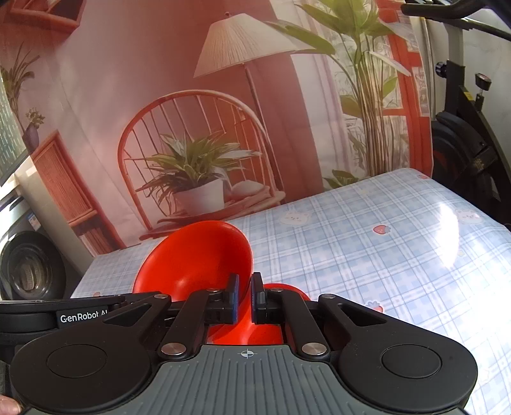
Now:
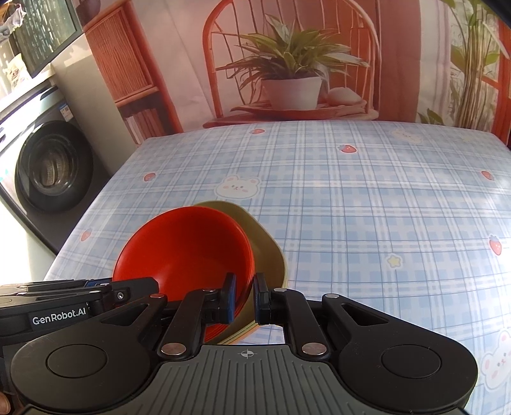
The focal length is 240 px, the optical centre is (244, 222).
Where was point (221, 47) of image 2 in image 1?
[134, 171]
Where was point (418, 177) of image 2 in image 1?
[292, 265]
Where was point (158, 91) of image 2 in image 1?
[97, 213]
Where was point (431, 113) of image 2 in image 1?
[338, 172]
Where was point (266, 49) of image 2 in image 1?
[168, 167]
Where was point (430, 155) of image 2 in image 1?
[313, 234]
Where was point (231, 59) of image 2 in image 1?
[144, 181]
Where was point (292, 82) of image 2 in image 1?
[198, 190]
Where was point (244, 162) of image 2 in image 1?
hidden
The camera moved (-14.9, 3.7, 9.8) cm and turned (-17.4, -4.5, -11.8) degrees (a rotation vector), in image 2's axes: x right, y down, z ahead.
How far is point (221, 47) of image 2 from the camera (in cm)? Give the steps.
In image 1: (134, 171)
Lens distortion: too large to triangulate
Depth by eye ≈ 44.3 cm
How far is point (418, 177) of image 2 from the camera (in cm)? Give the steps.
In image 1: (292, 265)
Lens distortion: too large to triangulate
Depth by eye ≈ 27.4 cm
